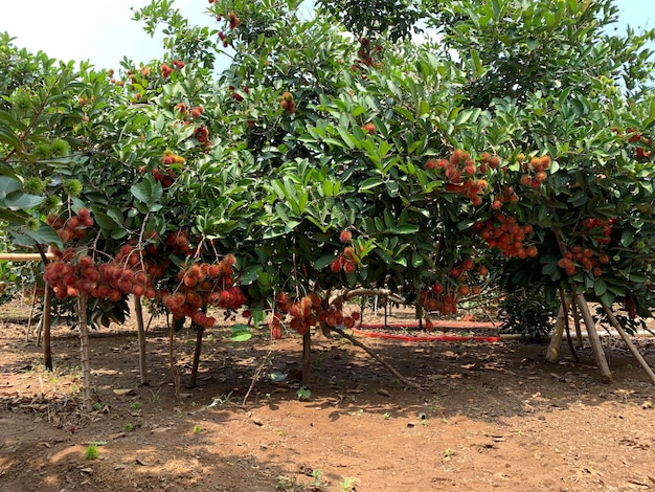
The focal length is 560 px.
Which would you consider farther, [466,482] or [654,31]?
[654,31]

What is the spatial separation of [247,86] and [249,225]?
5.20ft

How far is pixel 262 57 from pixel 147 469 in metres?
3.02

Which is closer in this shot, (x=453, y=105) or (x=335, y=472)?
(x=335, y=472)

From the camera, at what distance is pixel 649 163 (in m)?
3.61

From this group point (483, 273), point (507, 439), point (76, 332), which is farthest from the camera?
point (76, 332)

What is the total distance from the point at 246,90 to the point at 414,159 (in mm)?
1817

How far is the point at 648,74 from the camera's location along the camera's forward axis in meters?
4.68

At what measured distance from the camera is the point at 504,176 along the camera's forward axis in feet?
11.8

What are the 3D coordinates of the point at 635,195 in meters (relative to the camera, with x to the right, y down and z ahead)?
(2.15, -0.35, 3.89)

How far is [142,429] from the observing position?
3119 mm

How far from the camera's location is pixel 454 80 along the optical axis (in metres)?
3.66

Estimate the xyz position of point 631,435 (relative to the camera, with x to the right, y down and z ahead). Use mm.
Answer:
(1716, 1072, 3146)

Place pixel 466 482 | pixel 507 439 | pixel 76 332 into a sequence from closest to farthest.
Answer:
1. pixel 466 482
2. pixel 507 439
3. pixel 76 332

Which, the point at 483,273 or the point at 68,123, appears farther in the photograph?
the point at 483,273

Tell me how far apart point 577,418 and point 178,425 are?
2.40 m

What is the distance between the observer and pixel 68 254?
9.68 feet

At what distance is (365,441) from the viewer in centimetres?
305

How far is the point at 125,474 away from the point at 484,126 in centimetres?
282

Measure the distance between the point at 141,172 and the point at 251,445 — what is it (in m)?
1.69

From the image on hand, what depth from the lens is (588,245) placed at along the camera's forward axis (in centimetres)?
411

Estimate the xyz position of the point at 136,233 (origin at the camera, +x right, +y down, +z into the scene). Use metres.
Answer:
(-1.10, -0.07, 3.21)

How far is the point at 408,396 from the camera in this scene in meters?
3.91
